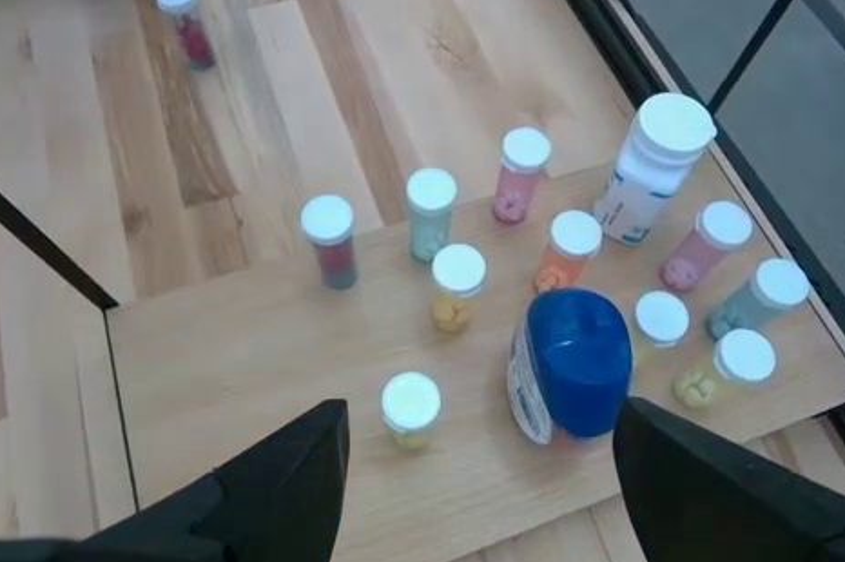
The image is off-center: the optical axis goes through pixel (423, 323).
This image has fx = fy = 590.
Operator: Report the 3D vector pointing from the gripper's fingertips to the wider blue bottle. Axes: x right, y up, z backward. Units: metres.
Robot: [0.048, 0.001, -0.135]
